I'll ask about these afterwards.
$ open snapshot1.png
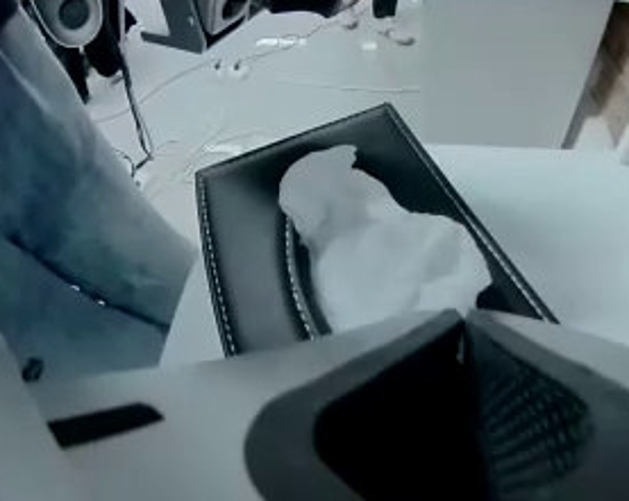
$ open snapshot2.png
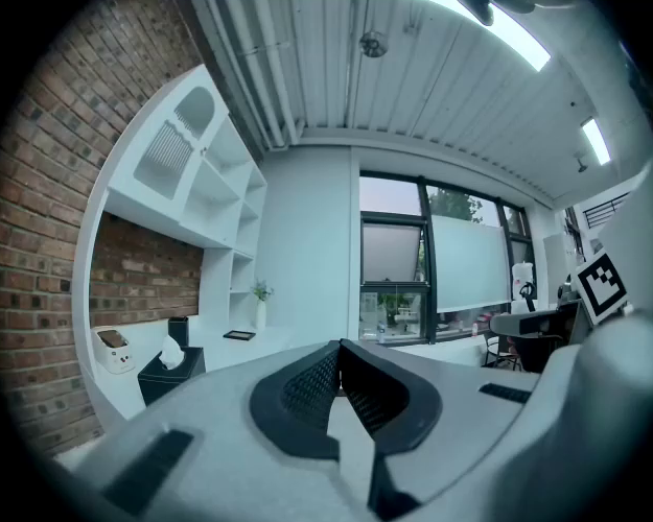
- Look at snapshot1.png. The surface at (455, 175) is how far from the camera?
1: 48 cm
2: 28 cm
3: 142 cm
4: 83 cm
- 2
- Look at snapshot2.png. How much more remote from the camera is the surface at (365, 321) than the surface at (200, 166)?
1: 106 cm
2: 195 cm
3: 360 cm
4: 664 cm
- 1
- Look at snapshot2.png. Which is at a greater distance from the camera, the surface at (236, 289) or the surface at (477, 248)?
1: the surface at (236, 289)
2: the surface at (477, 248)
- 2
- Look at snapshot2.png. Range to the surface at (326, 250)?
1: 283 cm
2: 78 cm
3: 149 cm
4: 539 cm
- 3
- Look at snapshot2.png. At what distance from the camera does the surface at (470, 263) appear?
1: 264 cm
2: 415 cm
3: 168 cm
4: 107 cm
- 3
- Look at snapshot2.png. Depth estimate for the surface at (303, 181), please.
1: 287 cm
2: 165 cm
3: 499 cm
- 2
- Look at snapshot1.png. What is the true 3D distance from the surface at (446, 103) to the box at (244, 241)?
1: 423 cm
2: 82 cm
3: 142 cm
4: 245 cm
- 2
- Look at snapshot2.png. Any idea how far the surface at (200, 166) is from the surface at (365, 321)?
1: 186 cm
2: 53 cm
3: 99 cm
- 1
